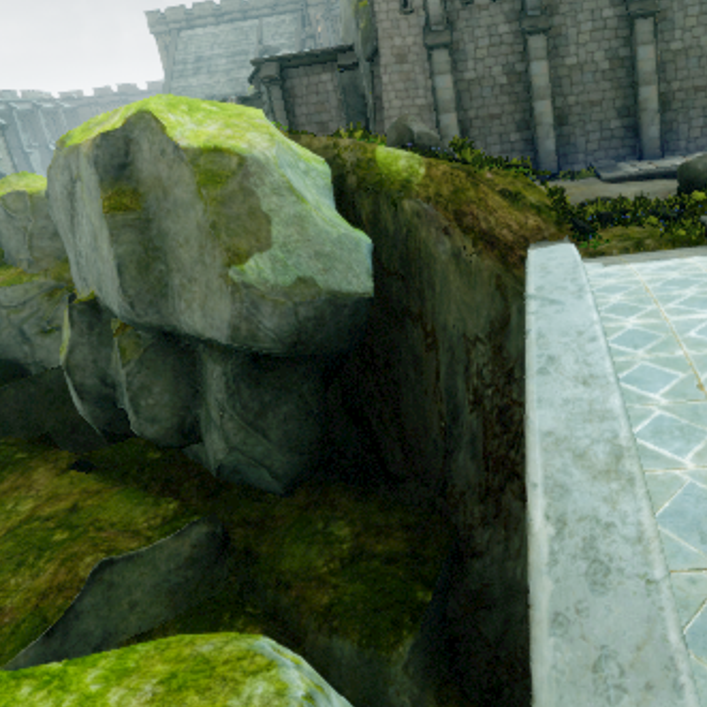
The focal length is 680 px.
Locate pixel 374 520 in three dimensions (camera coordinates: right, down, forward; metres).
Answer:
(0.45, 2.89, 12.12)

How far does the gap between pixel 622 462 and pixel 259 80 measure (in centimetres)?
3057

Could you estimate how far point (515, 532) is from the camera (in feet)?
36.5

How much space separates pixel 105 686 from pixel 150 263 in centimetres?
818

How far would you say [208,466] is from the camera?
13.0 m

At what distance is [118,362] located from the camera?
12638mm

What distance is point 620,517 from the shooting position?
3.77 m

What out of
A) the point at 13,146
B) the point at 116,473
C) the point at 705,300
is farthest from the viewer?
the point at 13,146

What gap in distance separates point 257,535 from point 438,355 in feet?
14.4

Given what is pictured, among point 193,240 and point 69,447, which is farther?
point 69,447

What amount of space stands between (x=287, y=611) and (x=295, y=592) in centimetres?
32

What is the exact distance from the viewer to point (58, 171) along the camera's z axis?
43.9ft

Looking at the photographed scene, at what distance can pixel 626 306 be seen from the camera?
7338 mm

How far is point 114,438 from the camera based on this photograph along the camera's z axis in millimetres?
15426

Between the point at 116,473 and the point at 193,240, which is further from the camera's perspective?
the point at 116,473

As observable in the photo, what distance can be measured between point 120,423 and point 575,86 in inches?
643

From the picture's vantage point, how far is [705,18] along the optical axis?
61.9 feet

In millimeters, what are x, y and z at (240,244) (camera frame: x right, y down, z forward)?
(-1488, -1526, 9804)

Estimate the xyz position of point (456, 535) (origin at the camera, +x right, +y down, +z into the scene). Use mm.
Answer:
(1802, 3068, 11573)

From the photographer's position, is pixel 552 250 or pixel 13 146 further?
pixel 13 146

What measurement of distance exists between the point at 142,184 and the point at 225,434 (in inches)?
160

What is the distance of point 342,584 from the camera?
11.1m

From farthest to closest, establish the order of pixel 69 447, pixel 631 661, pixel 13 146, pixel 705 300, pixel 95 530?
pixel 13 146
pixel 69 447
pixel 95 530
pixel 705 300
pixel 631 661
